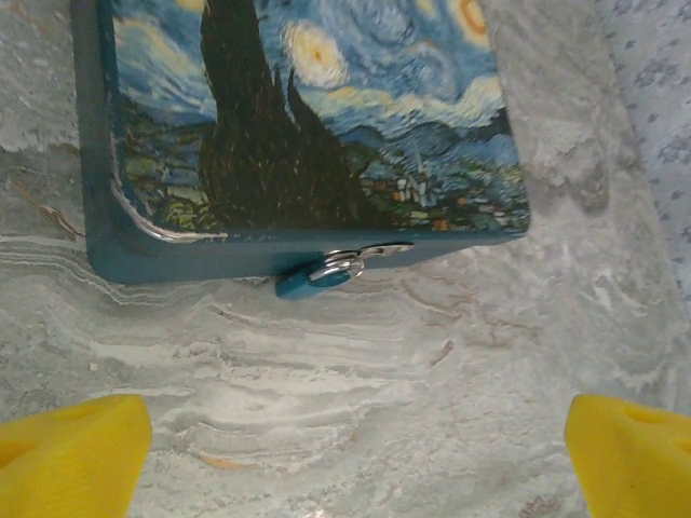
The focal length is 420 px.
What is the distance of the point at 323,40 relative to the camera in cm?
13.8

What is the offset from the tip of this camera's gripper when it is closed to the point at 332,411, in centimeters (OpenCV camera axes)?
(-0.7, 3.6, 10.2)

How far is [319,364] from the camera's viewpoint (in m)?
0.197

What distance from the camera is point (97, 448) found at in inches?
3.04

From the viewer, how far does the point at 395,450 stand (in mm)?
212

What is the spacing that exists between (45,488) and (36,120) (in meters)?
0.134

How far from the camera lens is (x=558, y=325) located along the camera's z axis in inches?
13.19

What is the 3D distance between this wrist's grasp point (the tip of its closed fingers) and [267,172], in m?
0.066

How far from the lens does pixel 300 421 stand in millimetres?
185

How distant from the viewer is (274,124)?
0.119 m

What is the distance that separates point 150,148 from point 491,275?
249 mm

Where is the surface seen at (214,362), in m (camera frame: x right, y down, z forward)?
(-0.051, 0.041, 0.168)

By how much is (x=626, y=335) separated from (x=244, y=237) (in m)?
0.434

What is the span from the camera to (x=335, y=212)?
0.126 m

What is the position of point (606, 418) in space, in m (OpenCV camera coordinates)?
(0.050, 0.030, 0.079)

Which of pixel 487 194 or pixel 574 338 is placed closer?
pixel 487 194

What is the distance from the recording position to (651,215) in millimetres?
535

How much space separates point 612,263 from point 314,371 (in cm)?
37.2

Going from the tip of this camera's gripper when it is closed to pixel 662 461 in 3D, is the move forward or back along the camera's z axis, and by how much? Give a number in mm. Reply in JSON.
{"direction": "back", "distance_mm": 28}

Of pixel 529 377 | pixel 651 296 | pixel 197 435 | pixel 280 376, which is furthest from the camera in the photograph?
pixel 651 296

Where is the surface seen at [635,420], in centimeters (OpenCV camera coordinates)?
(5.3, 2.9, 7.6)

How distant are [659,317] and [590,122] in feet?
0.765

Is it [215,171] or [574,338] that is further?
[574,338]

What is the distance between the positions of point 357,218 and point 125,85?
70mm

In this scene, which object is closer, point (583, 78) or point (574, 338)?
point (574, 338)

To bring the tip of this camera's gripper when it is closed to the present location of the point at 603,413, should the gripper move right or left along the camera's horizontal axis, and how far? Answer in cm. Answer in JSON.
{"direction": "right", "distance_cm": 4.8}

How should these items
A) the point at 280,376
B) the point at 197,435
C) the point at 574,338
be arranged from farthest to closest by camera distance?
the point at 574,338, the point at 280,376, the point at 197,435
